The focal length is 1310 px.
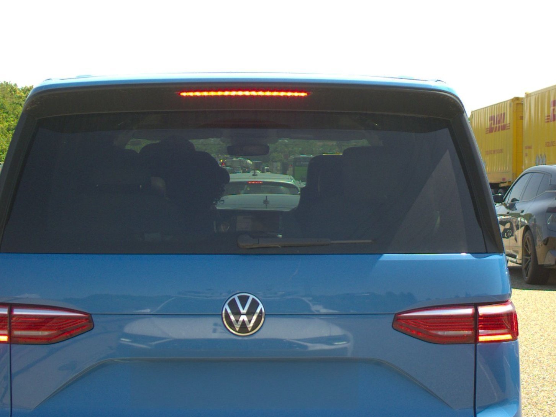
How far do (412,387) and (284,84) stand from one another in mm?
1109

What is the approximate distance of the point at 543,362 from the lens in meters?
10.9

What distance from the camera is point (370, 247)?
4180 millimetres

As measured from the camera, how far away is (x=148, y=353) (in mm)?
4033

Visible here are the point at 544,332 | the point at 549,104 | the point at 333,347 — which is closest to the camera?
the point at 333,347

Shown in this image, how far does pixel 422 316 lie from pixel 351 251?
30 centimetres

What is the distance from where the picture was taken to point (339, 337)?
4016 millimetres

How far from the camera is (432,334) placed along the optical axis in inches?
159

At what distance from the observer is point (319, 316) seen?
4.03m

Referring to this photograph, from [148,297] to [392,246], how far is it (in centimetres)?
77

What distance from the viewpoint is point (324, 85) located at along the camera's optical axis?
4.48 metres

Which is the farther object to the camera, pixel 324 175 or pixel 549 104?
pixel 549 104

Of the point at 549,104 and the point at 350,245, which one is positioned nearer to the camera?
the point at 350,245

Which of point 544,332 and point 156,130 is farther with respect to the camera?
point 544,332

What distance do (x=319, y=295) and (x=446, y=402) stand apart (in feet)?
1.74

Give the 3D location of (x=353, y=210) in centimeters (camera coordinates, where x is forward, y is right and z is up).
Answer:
(414, 24, -1)

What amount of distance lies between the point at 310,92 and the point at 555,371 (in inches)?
270

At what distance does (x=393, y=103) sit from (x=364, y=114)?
141 millimetres

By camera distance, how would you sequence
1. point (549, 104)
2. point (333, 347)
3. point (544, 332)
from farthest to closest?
1. point (549, 104)
2. point (544, 332)
3. point (333, 347)

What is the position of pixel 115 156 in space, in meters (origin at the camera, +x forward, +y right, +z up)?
(4.12, -0.51, 0.16)

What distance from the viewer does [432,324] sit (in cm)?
408

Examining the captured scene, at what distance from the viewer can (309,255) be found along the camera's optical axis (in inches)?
159

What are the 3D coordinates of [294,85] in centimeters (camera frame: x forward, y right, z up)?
(449, 6, 42)
